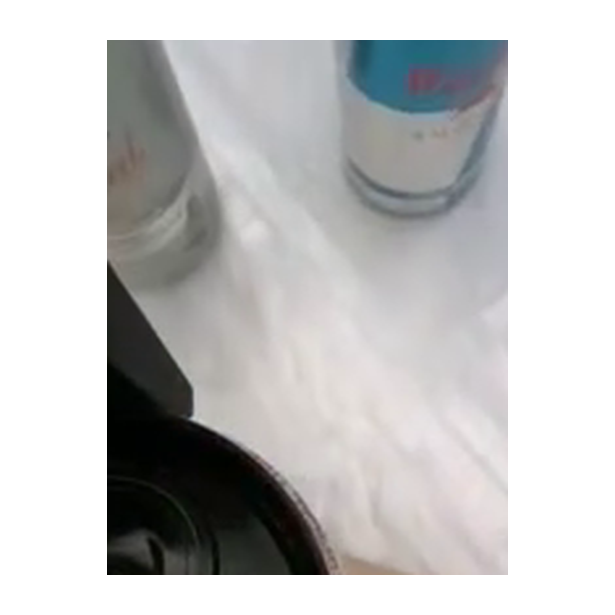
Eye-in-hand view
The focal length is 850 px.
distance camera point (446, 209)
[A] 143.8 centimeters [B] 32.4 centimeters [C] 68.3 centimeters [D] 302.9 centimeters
[B] 32.4 centimeters
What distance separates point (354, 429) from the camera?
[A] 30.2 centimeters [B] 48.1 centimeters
[A] 30.2 centimeters
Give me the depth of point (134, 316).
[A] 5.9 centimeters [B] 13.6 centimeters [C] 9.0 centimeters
[C] 9.0 centimeters
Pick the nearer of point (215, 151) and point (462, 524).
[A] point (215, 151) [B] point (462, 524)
[B] point (462, 524)
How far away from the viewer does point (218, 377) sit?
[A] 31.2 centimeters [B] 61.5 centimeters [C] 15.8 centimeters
[A] 31.2 centimeters
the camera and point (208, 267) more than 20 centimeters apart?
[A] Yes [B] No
[A] Yes
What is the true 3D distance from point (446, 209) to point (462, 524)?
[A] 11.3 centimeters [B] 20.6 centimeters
[A] 11.3 centimeters
